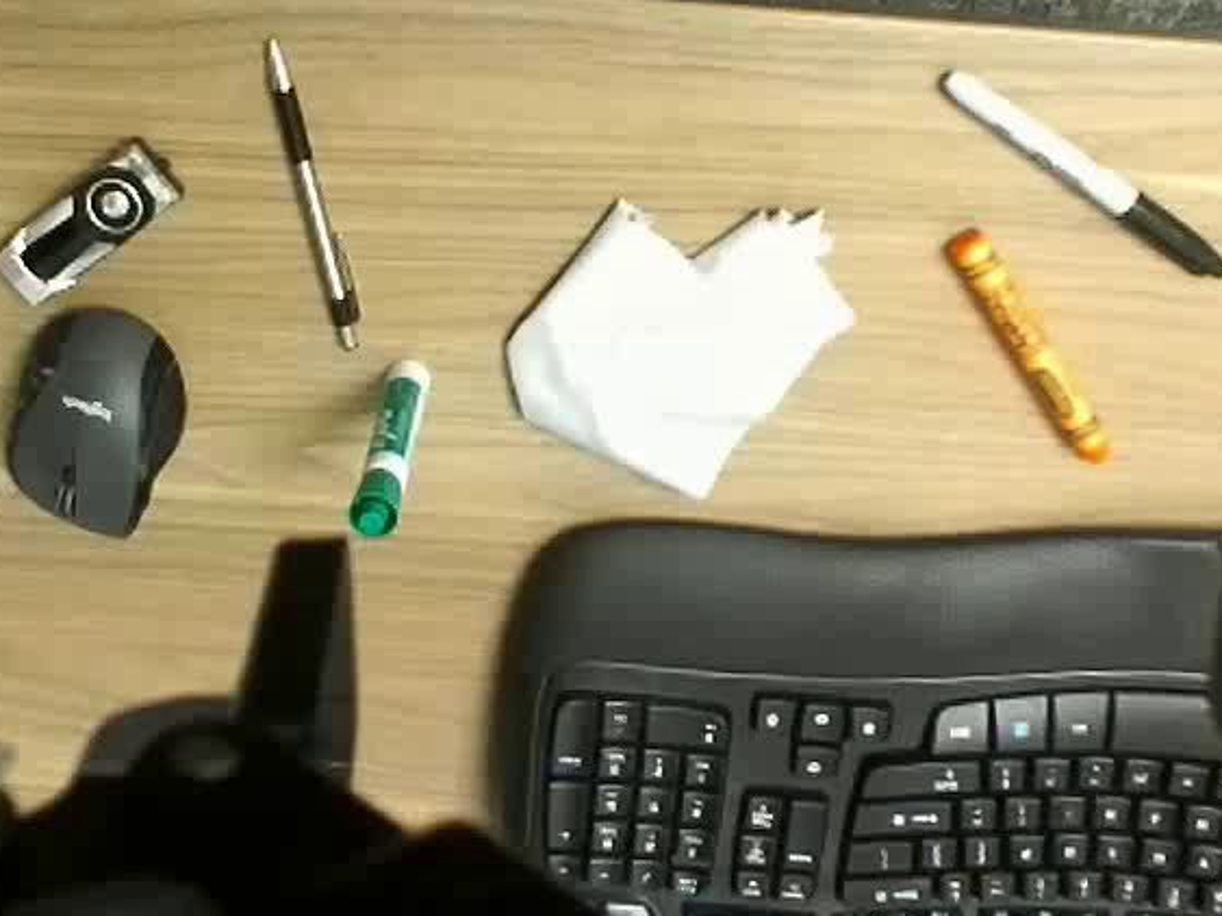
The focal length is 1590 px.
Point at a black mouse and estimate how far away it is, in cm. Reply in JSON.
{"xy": [96, 417], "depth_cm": 64.9}
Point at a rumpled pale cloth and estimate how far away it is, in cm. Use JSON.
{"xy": [667, 357], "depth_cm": 65.8}
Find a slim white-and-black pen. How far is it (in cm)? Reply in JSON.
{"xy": [1082, 168], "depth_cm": 61.3}
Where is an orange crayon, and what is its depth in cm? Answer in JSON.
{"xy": [1025, 344], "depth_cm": 64.3}
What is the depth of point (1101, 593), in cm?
67.9
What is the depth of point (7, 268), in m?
0.65
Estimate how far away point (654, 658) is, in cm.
70.1
